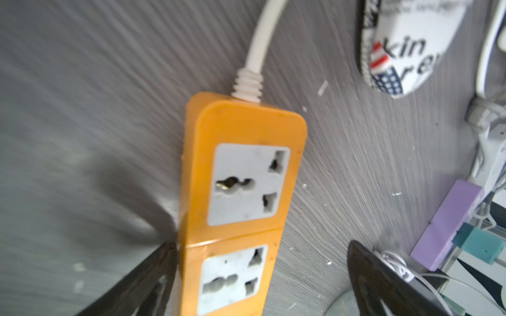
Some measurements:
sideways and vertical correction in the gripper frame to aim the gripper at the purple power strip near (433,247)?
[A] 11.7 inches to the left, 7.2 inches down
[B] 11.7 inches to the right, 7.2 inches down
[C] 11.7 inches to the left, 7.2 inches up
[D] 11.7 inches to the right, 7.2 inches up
[B] 11.7 inches to the right, 7.2 inches down
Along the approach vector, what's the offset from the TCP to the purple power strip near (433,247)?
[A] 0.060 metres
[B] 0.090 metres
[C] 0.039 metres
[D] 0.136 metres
[D] 0.136 metres
